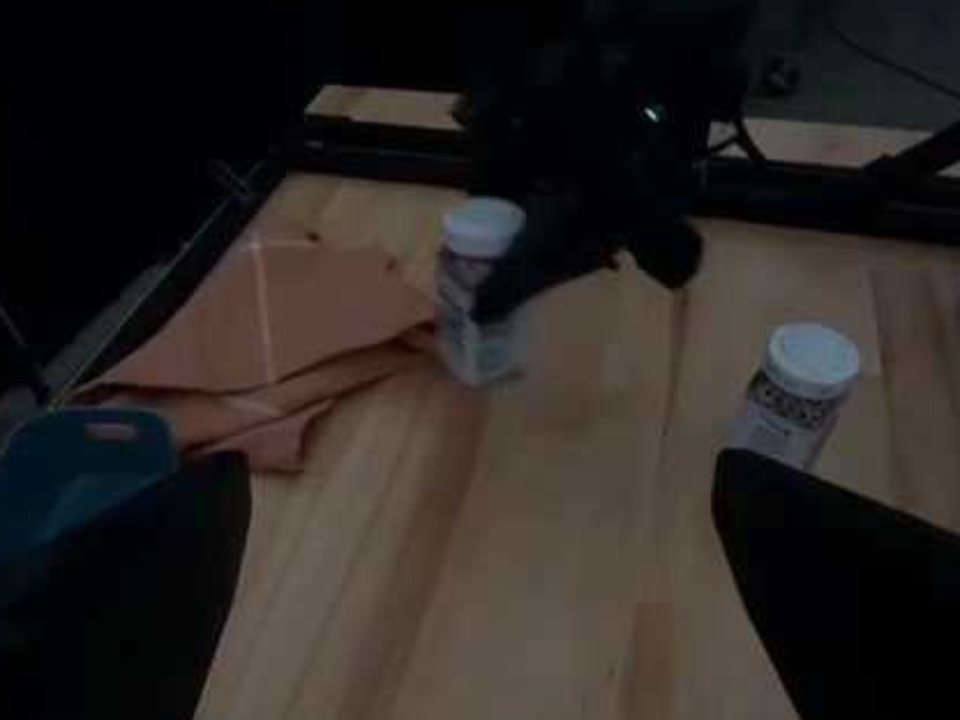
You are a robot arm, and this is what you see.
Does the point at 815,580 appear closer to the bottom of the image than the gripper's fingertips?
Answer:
Yes.
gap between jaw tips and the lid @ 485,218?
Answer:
Distance is 307 millimetres.
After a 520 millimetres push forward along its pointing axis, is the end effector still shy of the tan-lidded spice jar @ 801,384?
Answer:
no
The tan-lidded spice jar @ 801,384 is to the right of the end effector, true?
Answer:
yes
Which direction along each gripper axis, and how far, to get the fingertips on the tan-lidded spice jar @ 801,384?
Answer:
It's 182 millimetres right, 84 millimetres down and 253 millimetres forward.
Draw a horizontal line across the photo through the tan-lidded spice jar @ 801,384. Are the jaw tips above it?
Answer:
No.
